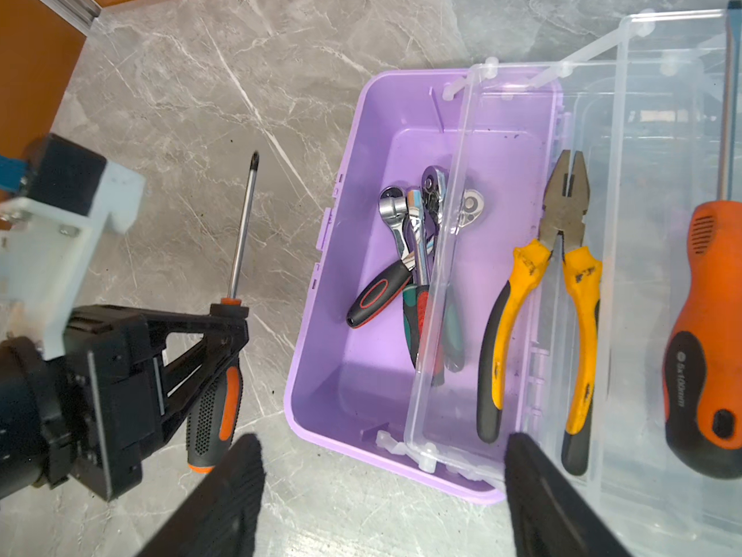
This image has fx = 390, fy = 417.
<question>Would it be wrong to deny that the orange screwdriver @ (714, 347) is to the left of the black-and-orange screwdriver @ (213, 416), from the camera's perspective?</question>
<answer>no</answer>
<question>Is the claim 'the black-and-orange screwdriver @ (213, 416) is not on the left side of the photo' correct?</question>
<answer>no</answer>
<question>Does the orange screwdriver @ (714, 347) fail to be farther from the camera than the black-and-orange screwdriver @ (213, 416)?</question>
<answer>yes</answer>
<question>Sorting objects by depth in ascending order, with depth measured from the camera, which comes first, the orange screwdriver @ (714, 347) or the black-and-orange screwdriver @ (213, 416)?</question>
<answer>the orange screwdriver</answer>
